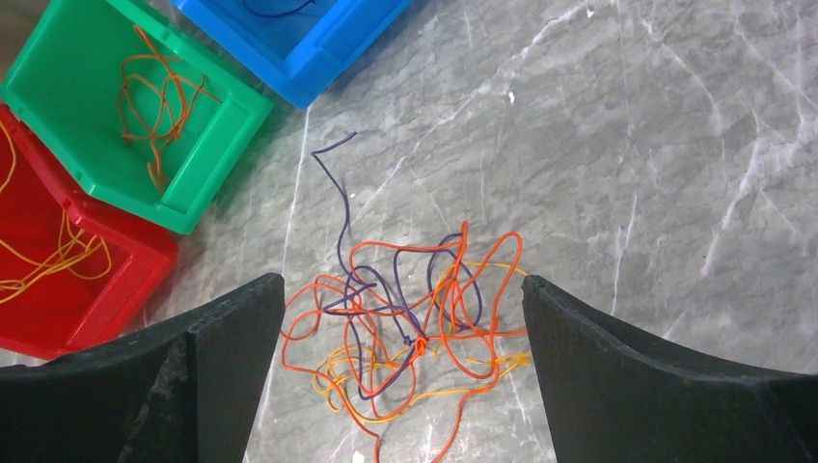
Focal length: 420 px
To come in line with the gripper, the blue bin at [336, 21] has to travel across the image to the right.
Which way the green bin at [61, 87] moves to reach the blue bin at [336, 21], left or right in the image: right.
